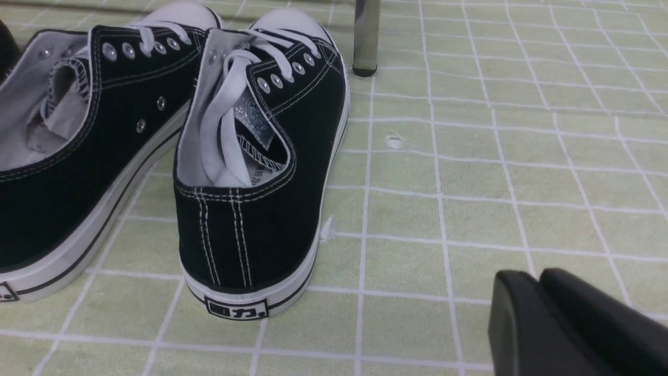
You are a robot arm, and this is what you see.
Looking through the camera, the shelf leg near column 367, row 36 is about 0.40m away.
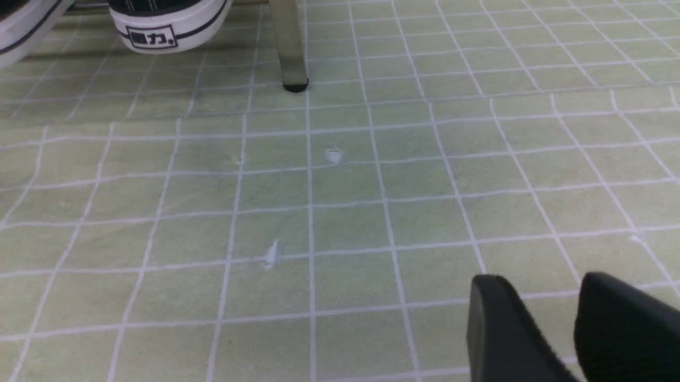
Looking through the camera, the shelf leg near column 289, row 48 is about 0.39m away.
